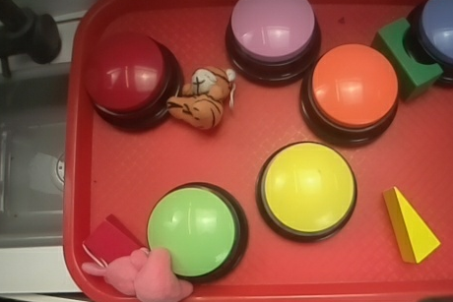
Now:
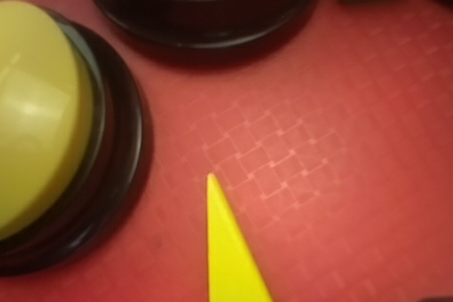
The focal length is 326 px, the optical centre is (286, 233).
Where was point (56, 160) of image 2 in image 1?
[350, 203]
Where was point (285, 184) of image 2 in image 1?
[410, 188]
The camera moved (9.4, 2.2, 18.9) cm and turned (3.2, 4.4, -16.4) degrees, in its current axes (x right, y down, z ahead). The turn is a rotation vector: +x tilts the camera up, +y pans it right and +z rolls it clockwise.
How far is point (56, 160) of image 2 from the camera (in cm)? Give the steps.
Match in image 1: (350, 203)
Lens distortion: too large to triangulate
Depth ≈ 8.0 cm
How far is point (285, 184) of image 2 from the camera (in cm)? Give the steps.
Match in image 1: (410, 188)
Lens distortion: small
Without the rotation = (410, 188) rotated by (-3.2, -4.4, 16.4) degrees = (387, 239)
Shift in x = 387 - 285 = 102 px
Pixels from centre = 387 - 286 = 101 px
Depth = (focal length × move right - pixels from centre × move ahead) / shift = (326 × 9.4 - 101 × 18.9) / 102 = (3064.4 - 1908.9) / 102 = 1155.5 / 102 = 11.3 cm
